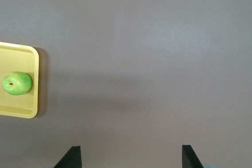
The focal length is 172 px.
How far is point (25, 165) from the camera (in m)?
0.70
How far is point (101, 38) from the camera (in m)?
0.60
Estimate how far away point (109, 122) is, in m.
0.65
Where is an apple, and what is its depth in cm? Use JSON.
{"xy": [17, 83], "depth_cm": 56.7}
